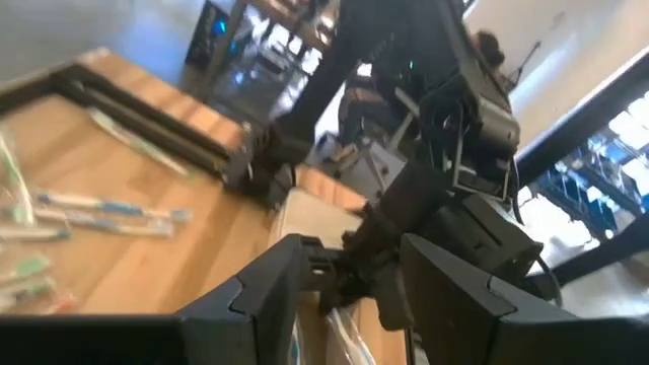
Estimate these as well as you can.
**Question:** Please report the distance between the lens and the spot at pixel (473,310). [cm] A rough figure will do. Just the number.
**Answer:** 6

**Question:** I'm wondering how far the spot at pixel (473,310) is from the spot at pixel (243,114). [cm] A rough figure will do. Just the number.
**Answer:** 226

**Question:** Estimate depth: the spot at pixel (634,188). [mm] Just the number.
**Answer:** 4002

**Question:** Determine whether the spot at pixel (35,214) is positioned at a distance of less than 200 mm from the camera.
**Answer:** nope

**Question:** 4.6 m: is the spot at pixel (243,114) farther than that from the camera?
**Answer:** nope

